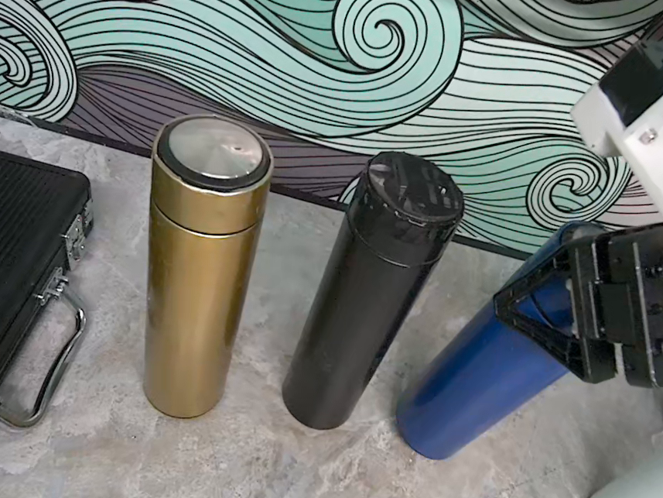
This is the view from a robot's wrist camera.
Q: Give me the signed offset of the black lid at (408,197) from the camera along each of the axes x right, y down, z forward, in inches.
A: (1.6, -1.6, 11.5)
